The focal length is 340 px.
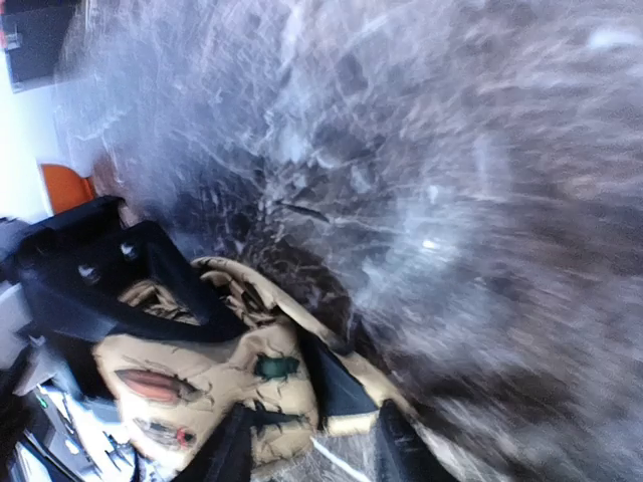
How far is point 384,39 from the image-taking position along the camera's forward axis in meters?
0.06

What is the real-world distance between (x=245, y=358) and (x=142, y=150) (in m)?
0.14

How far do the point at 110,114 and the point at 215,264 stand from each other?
0.542ft

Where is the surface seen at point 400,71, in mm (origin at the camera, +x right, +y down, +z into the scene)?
(18, -34, 62)

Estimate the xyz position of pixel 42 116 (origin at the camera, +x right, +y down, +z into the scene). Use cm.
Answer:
(-54.3, -25.1, 51.6)

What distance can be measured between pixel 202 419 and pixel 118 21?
0.22 m

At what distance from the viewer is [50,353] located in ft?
0.39

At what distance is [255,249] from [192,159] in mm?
49

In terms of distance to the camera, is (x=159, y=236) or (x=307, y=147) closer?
(x=307, y=147)

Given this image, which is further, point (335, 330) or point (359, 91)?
point (335, 330)

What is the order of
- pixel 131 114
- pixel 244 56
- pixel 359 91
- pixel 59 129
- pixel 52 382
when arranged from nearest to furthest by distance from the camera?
pixel 359 91
pixel 244 56
pixel 52 382
pixel 131 114
pixel 59 129

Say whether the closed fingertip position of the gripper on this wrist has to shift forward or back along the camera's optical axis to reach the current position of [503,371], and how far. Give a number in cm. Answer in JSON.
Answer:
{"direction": "back", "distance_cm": 2.6}

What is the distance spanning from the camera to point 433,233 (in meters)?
0.07

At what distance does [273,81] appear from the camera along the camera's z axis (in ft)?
0.29

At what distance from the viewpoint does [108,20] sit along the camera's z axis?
0.555ft

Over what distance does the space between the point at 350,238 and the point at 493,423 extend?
0.06 meters

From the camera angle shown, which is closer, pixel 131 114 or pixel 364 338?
pixel 364 338

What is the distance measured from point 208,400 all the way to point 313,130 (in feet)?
0.28

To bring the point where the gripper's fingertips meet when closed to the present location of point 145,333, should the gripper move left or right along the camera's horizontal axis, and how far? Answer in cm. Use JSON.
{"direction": "left", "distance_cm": 5.4}

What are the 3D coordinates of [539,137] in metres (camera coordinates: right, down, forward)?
(0.039, -0.018, 0.048)

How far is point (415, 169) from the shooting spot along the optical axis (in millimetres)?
69

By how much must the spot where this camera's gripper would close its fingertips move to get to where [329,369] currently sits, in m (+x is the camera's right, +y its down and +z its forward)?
(0.005, -0.011, 0.011)

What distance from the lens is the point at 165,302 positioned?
127 mm

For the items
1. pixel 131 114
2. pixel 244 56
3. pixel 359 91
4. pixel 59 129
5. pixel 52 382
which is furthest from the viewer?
pixel 59 129

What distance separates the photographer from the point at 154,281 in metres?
0.14

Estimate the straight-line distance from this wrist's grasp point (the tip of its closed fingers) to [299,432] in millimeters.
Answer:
20

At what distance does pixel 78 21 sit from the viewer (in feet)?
0.75
